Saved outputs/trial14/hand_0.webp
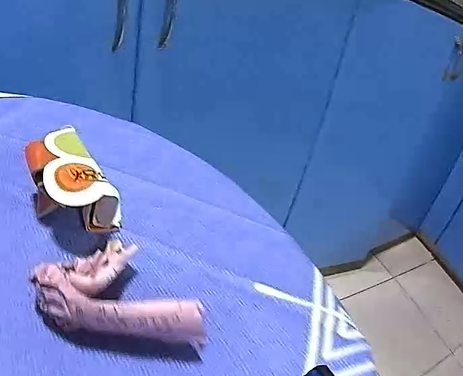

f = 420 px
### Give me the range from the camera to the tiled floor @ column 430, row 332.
I'd estimate 104.1 cm.

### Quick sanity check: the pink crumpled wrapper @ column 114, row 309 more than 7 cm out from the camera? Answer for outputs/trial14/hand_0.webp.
Yes

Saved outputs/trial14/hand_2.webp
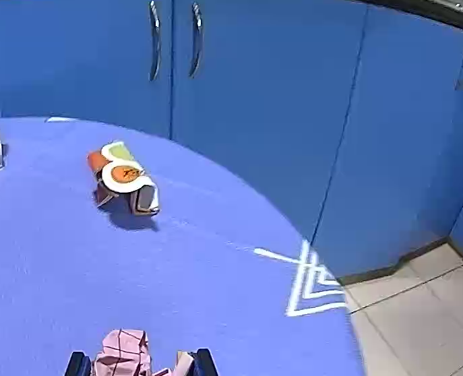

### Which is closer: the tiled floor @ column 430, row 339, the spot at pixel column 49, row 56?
The nearer one is the spot at pixel column 49, row 56.

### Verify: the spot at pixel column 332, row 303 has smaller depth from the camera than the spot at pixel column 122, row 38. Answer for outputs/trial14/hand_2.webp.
Yes

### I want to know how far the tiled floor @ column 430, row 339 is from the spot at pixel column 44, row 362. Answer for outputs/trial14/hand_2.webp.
My estimate is 109.7 cm.

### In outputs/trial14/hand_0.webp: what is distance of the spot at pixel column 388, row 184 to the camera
Maybe 100.1 cm.

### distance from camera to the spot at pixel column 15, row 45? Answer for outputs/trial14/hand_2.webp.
45.0 cm from the camera.

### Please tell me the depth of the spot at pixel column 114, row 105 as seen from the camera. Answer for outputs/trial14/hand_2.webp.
It's 56.4 cm away.

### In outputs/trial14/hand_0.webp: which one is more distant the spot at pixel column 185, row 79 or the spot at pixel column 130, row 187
The spot at pixel column 185, row 79 lies farther out.

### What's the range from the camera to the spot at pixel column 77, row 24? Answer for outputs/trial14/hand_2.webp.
It's about 47.8 cm away.

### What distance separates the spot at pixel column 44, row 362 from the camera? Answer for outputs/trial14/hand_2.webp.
That's 18.5 cm.

